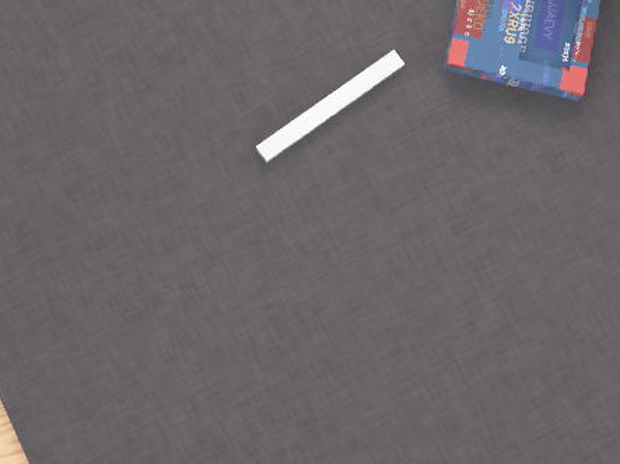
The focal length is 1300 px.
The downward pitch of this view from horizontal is 79°.
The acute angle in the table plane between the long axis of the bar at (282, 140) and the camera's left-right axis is 37°.
